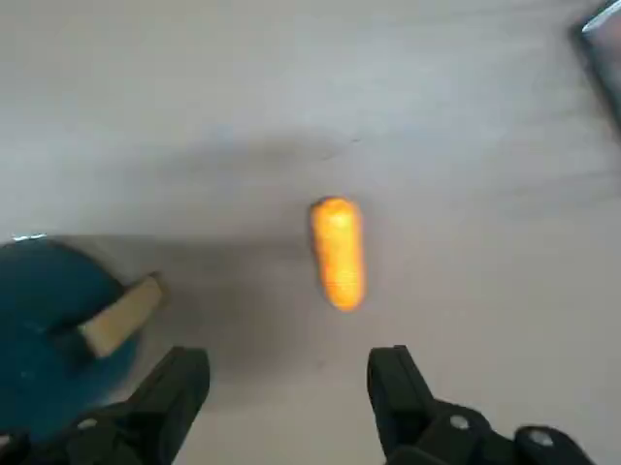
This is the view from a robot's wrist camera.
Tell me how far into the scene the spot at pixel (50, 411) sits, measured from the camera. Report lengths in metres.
Approx. 0.314 m
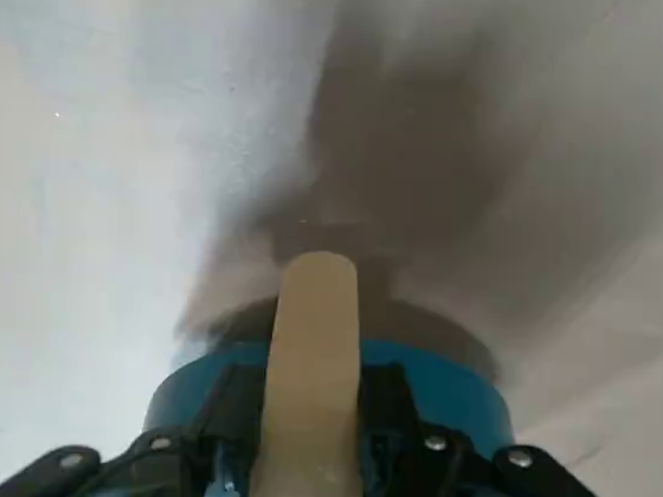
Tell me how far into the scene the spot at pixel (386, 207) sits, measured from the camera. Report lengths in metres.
Approx. 0.206 m
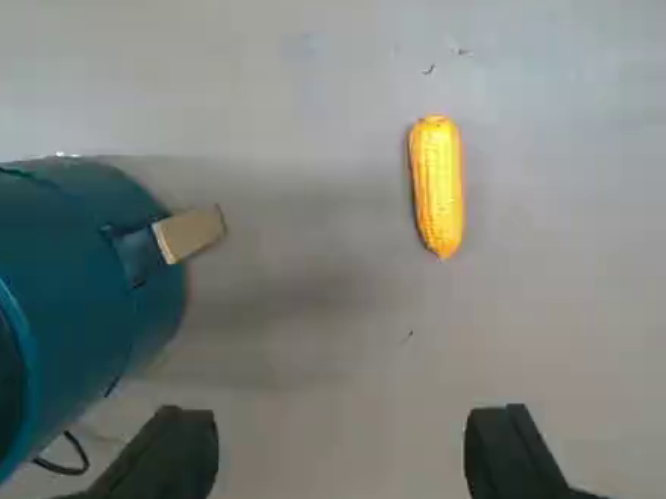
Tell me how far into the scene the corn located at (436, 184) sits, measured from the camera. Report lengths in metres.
Approx. 0.534 m
